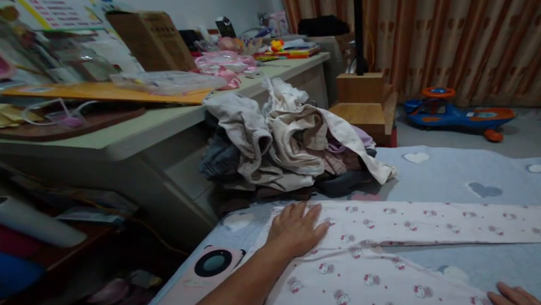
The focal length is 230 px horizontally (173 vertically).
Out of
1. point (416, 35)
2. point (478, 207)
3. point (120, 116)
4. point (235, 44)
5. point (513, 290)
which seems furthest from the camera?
point (416, 35)

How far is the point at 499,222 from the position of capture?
30.6cm

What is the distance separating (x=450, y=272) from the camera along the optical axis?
26.4 centimetres

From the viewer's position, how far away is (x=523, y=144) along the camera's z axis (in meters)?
1.37

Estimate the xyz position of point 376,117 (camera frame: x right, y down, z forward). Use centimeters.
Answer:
(37.6, -17.8, 78.2)

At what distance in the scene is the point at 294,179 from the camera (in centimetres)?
49.6

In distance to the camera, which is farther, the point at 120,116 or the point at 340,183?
the point at 120,116

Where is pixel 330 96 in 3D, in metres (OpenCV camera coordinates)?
(0.352, -0.445, 1.370)

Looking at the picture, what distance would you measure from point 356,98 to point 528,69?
156.9 cm

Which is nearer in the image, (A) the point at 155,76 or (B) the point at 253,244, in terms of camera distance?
(B) the point at 253,244

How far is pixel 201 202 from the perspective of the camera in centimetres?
60.4

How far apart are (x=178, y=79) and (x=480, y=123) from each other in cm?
182.0

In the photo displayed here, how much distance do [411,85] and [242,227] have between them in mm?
1946

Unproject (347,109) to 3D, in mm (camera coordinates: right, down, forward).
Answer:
(305, -233, 903)

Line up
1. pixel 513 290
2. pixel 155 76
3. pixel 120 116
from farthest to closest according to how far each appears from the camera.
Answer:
pixel 155 76 → pixel 120 116 → pixel 513 290

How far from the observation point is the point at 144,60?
0.74 m

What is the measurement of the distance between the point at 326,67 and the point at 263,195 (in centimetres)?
112.2

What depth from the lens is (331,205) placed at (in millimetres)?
481

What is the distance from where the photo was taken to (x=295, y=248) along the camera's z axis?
36.7 cm

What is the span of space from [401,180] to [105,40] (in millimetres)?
1026

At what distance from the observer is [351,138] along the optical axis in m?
0.46

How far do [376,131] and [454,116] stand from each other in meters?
1.31

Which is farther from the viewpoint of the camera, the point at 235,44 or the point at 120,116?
the point at 235,44
